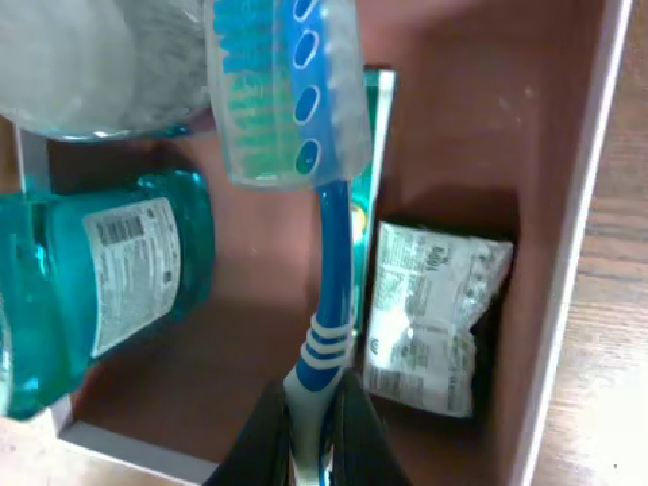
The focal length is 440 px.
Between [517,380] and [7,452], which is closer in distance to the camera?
[517,380]

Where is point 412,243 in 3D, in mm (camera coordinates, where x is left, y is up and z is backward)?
(-38, 0, -194)

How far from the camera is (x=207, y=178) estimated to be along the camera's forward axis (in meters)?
0.241

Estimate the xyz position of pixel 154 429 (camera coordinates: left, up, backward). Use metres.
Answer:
(0.081, -0.089, -0.202)

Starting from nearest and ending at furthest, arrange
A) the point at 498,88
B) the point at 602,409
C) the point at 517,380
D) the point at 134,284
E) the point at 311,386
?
the point at 311,386 → the point at 517,380 → the point at 134,284 → the point at 498,88 → the point at 602,409

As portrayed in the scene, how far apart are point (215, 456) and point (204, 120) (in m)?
0.143

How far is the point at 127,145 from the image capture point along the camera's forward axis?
8.56 inches

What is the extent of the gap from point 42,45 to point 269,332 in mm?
186

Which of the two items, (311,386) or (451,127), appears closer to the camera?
(311,386)

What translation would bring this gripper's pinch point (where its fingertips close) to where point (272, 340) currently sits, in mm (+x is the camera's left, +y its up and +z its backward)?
(24, -22, -160)

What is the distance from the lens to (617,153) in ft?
0.644

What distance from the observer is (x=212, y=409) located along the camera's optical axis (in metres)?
0.224

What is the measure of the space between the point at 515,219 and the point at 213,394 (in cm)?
17.8

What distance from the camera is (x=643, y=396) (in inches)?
8.49

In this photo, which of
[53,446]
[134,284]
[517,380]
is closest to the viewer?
[517,380]

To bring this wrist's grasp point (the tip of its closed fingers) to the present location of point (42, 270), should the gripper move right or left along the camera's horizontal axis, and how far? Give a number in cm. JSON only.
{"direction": "left", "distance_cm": 8.4}

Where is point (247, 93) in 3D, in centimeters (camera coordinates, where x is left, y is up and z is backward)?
(1.4, 2.7, -7.9)

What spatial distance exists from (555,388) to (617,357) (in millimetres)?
31

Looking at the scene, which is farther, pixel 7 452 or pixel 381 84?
pixel 7 452

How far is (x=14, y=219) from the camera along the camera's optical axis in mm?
129

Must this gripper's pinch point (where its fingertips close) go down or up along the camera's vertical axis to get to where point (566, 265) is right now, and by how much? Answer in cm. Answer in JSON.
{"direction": "up", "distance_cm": 2.8}

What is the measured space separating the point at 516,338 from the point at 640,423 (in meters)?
0.102

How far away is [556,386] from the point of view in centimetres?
22.4

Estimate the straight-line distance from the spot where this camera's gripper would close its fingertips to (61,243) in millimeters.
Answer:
102

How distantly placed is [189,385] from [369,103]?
179 mm

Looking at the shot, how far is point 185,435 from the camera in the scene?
201 mm

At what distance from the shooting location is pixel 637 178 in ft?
0.645
